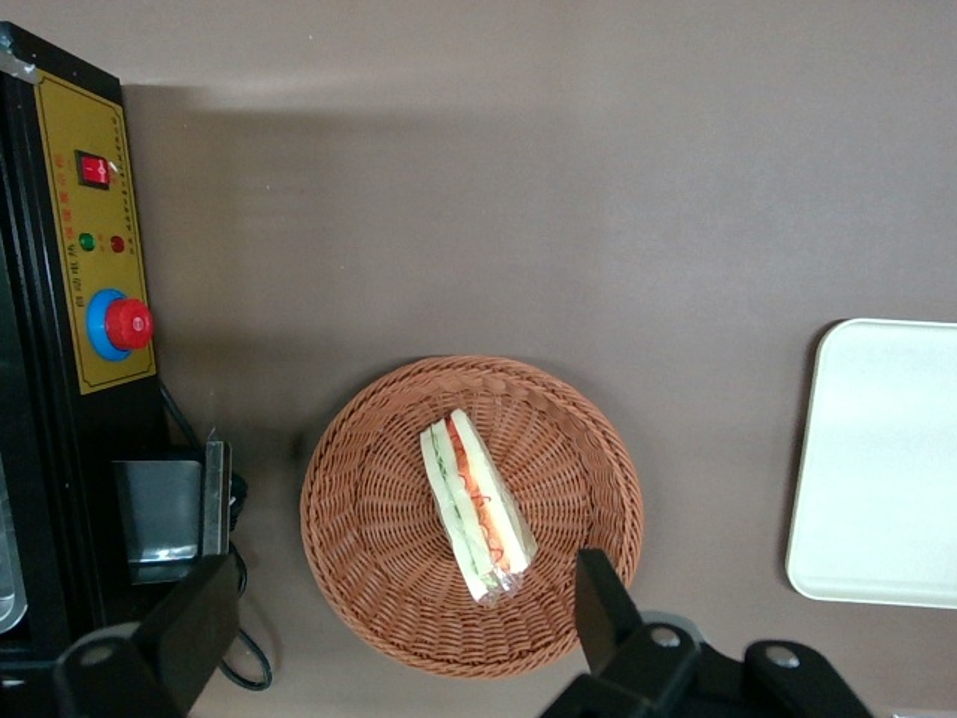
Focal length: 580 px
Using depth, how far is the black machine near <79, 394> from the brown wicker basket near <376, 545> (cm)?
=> 27.4 centimetres or so.
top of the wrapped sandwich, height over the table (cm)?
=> It reaches 13.6 centimetres.
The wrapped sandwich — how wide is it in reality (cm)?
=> Maybe 5.7 centimetres.
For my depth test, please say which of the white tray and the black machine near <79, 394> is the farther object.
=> the white tray
